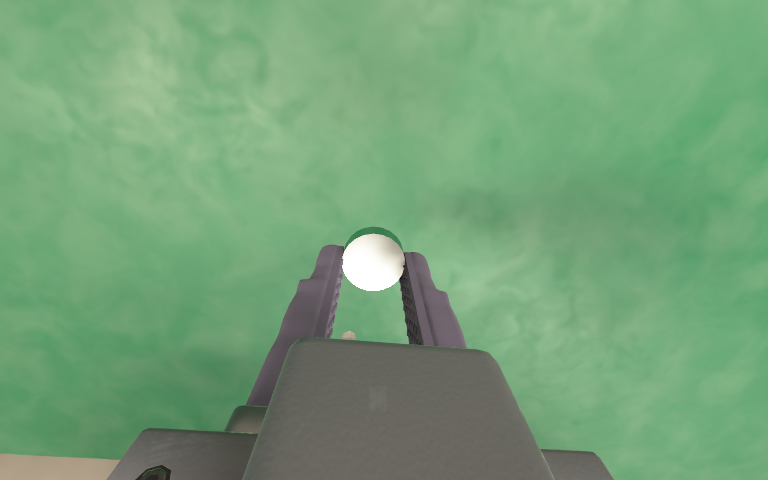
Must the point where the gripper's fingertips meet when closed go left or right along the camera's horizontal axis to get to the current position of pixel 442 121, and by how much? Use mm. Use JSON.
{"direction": "right", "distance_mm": 50}

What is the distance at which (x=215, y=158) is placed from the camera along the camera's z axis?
0.258 meters

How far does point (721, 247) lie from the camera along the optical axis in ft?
0.975

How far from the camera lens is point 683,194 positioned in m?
0.278

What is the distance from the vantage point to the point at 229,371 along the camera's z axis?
0.335 meters

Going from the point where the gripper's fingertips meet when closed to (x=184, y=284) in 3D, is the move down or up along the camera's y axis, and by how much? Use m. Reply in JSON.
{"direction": "down", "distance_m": 0.028}

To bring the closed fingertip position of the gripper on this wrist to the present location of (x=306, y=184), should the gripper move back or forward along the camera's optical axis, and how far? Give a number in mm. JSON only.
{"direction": "forward", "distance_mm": 99}

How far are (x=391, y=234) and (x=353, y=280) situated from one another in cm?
2.9

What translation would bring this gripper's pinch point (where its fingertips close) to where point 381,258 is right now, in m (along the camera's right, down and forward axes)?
(0.005, -0.003, -0.012)

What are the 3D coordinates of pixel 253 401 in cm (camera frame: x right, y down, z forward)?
(-2.9, 3.6, 7.4)

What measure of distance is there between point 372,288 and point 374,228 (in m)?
0.030

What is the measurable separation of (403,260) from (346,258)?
27 mm

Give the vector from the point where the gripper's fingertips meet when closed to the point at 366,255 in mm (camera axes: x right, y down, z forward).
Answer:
(-2, -5, -13)

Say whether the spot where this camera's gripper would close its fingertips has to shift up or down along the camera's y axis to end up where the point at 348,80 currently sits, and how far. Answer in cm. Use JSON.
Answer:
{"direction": "up", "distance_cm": 12.8}

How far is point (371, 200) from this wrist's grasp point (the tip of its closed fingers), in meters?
0.114

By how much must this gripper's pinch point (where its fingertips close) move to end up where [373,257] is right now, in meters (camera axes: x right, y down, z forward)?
(0.001, -0.004, -0.012)

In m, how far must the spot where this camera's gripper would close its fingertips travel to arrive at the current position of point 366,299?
0.147

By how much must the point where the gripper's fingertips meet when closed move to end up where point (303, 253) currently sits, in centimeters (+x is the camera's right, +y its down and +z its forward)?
(-6.5, 0.0, 12.1)

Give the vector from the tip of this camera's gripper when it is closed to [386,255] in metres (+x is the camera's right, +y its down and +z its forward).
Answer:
(0.007, -0.005, -0.012)

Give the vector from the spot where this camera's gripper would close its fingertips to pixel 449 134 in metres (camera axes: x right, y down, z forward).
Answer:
(0.057, -0.094, 0.088)
